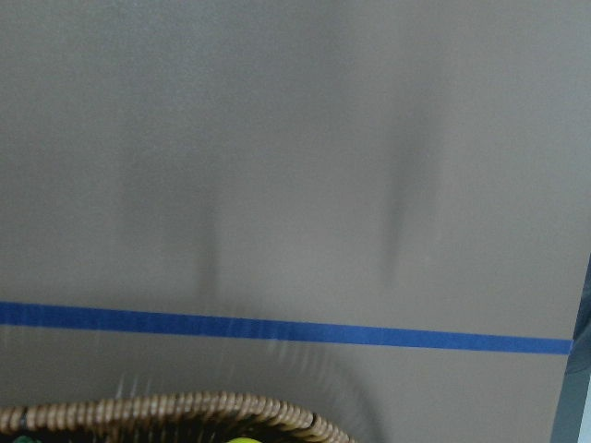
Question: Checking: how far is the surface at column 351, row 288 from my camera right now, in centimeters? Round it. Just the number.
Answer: 23

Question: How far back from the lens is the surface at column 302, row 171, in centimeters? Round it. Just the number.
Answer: 21

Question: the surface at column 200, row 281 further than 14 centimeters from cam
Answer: Yep

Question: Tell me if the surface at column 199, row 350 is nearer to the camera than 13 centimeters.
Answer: Nope

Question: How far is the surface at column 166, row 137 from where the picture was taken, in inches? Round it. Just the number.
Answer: 7

